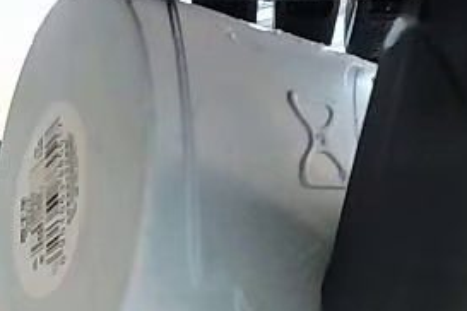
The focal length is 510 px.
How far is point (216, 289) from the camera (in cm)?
6.6
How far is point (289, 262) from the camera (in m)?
0.071
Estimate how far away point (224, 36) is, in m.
0.074
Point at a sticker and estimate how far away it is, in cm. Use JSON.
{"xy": [50, 207], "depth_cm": 7.7}
